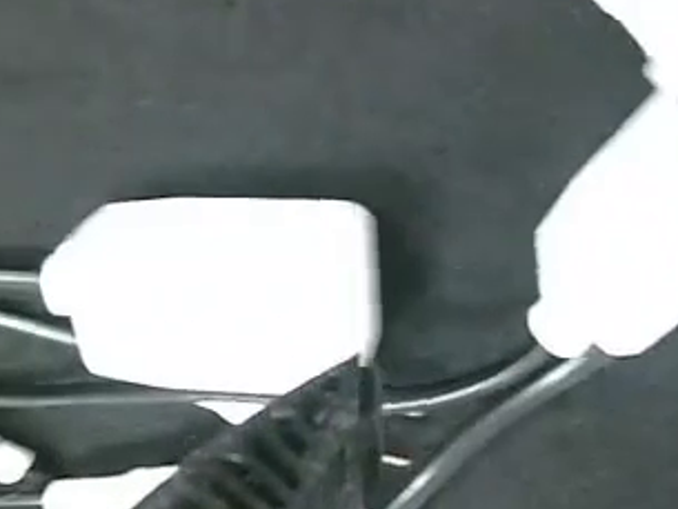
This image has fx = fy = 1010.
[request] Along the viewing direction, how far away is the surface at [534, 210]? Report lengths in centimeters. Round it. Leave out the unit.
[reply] 17
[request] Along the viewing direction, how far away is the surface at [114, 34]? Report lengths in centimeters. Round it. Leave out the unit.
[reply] 17
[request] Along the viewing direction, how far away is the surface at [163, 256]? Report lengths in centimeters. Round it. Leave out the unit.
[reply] 18
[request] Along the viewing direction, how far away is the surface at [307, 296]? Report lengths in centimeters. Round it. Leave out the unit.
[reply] 17
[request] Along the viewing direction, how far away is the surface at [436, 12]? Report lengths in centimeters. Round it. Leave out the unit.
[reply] 16
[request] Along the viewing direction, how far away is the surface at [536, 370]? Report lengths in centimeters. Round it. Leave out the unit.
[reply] 19
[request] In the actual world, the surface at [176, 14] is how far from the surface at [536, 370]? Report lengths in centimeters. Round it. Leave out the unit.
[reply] 9
